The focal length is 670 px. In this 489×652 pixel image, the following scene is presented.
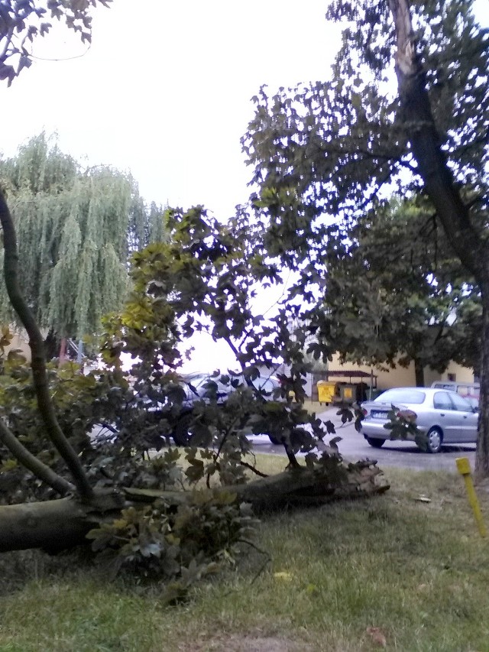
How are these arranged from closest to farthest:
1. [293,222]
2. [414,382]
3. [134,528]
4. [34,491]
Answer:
[134,528]
[34,491]
[293,222]
[414,382]

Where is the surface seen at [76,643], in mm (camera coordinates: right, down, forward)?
(-844, 1595, 3350)

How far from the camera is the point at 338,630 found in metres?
3.49

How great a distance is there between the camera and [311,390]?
7.30 meters

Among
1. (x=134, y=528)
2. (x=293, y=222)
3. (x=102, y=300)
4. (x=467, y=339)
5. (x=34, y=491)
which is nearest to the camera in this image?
(x=134, y=528)

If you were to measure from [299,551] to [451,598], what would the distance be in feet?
4.18

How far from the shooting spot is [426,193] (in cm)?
943

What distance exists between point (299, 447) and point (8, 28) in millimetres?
3790

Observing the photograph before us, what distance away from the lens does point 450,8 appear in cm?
869

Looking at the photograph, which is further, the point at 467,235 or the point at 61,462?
the point at 467,235

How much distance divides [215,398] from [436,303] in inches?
309

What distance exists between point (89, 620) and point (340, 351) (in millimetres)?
3350

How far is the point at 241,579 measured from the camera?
171 inches

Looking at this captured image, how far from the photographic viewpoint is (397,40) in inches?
373

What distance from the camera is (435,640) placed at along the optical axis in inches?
134

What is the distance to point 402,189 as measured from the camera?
10.2 m

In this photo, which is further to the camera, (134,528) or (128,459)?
(128,459)

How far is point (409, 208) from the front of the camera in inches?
432

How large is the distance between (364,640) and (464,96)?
7.64m

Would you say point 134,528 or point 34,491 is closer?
point 134,528

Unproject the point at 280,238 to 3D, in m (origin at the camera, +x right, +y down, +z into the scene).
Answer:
(0.37, -0.90, 6.86)

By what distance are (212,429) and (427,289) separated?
565cm

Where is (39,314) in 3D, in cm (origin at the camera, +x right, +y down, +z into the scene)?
(-569, -32, 1847)
